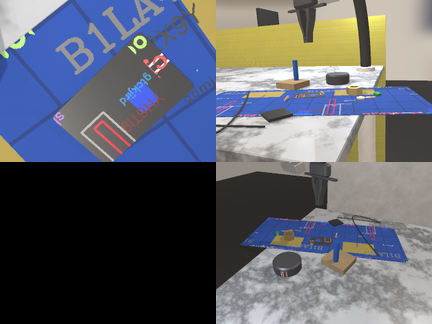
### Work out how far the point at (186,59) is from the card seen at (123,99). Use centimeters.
About 5.1 centimeters.

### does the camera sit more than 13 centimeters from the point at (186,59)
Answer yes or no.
yes

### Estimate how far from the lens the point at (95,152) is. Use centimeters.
It's 28.9 centimeters away.

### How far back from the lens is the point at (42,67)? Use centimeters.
About 27.3 centimeters from the camera.

